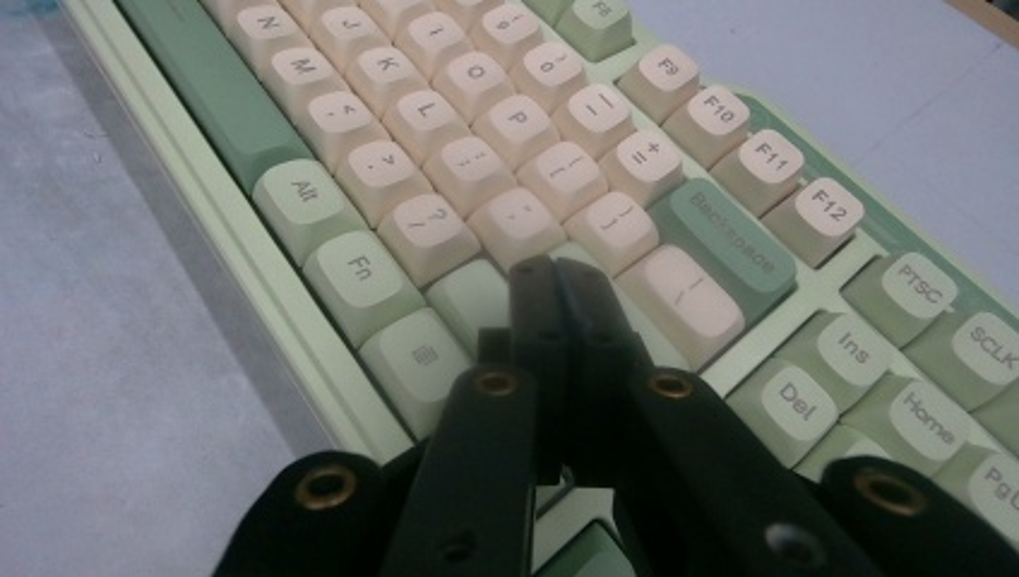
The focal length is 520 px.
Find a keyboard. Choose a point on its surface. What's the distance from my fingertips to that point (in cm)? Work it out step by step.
Where the fingertips would meet: at (549, 318), depth ~ 11.2 cm
Keyboard: at (404, 143), depth ~ 13.1 cm
Ahead = object depth - fingertip depth = 13.1 - 11.2 = 1.9 cm
Right of the fingertips ~ -3.5 cm
Down from the fingertips ~ -4.3 cm
Total distance = sqrt(ahead**2 + right**2 + down**2) = sqrt(1.9**2 + (-3.5)**2 + (-4.3)**2) = 5.9 cm
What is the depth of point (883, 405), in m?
0.11
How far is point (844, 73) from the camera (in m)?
0.23
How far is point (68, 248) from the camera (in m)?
0.13
